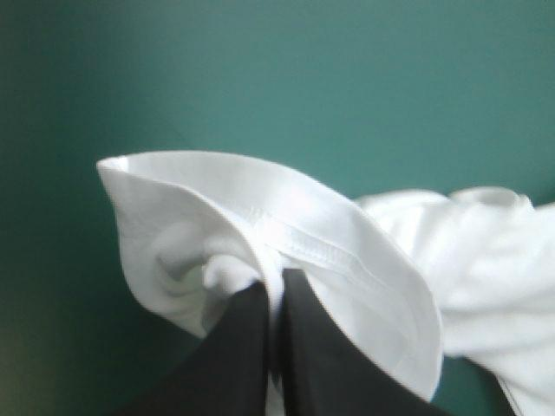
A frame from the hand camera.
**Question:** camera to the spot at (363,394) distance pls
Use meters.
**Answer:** 0.063 meters.

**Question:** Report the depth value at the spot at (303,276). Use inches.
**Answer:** 4.4 inches.

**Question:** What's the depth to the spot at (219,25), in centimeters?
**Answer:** 29.5 centimeters.

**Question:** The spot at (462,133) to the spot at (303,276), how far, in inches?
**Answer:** 10.1 inches.

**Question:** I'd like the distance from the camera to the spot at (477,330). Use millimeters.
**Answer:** 280 millimeters.

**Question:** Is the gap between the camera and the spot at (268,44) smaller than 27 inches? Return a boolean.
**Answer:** True

